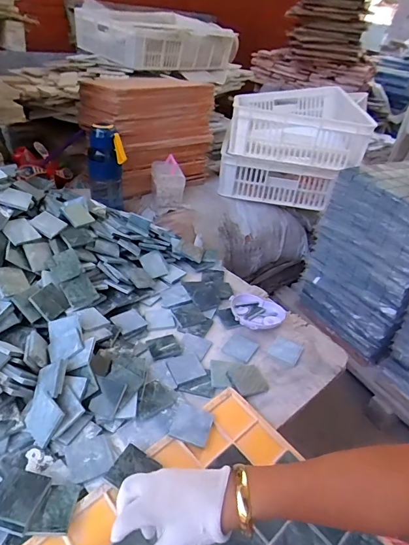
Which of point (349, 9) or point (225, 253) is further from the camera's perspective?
point (349, 9)

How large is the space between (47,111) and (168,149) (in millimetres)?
519

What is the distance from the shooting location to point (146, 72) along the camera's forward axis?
5.551 ft

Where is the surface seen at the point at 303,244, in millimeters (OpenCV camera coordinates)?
(359, -103, 1385)

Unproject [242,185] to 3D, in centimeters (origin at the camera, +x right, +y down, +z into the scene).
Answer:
(12.9, -29.6, 130.8)

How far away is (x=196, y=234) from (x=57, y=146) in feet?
2.287

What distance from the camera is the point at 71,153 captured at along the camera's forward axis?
1421 millimetres

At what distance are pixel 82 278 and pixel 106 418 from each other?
245mm

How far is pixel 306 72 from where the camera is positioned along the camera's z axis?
254.3cm

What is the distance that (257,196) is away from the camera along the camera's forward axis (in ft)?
4.340

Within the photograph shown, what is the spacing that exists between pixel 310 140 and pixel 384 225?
38.5 cm

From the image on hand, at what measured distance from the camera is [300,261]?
1399 mm

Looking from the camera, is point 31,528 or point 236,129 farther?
point 236,129

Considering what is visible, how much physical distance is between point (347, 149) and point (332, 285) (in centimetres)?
41.1

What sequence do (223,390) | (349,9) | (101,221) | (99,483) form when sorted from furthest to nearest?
(349,9) → (101,221) → (223,390) → (99,483)

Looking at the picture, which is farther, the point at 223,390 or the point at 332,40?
the point at 332,40

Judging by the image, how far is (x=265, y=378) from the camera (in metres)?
0.589

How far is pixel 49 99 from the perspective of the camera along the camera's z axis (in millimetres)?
1327

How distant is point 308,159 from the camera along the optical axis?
122.4cm

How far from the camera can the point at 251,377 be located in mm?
584

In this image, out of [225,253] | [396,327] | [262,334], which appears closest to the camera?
[262,334]

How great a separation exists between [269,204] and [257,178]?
0.101 meters

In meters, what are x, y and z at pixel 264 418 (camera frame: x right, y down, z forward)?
(0.083, 0.200, 0.523)
